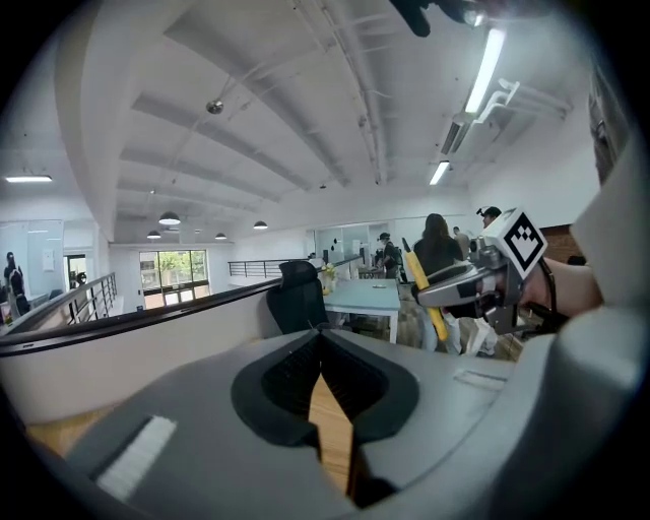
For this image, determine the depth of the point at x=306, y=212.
577.5 centimeters
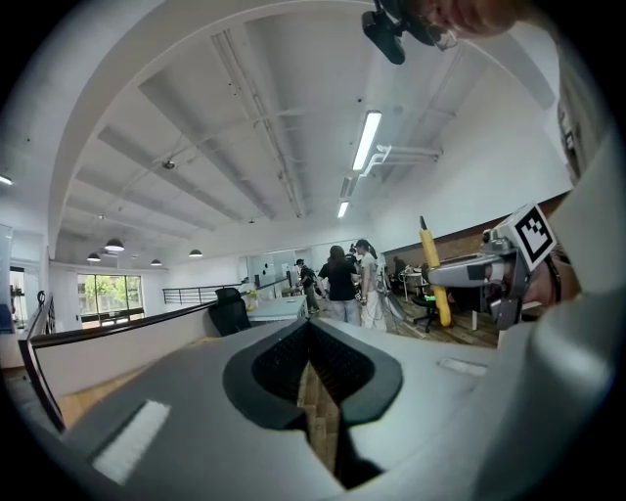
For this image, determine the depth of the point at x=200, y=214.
476.6 centimeters
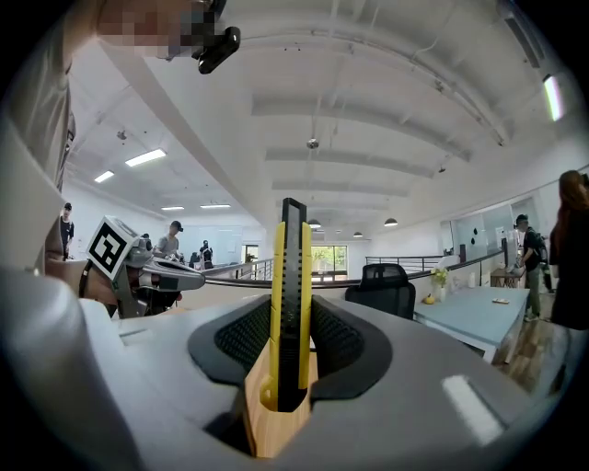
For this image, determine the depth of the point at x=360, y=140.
274.7 centimeters
